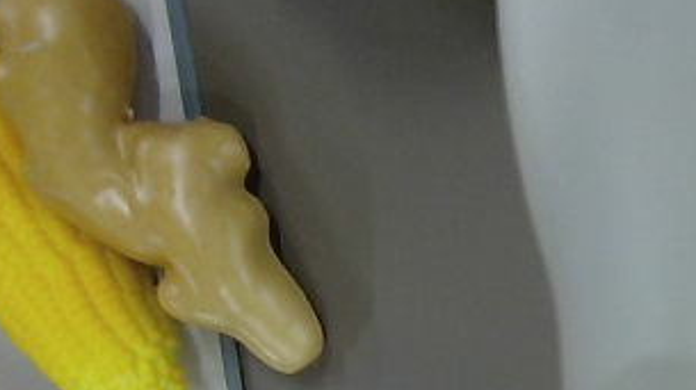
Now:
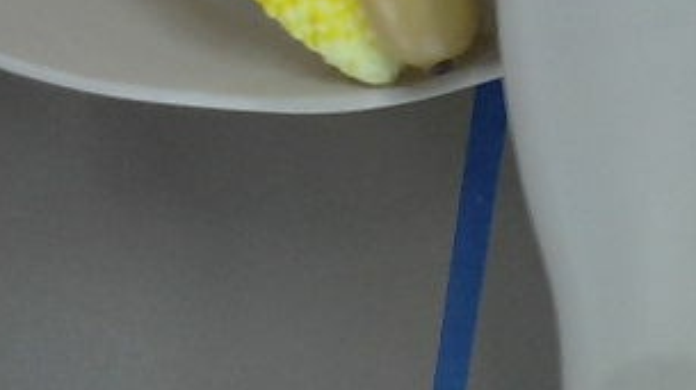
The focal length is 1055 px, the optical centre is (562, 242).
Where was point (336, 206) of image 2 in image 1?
hidden
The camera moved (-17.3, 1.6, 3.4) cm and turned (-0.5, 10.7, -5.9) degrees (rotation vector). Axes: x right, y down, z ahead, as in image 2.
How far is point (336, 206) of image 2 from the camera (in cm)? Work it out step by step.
In image 1: hidden, so can't triangulate
Estimated depth: about 29.7 cm
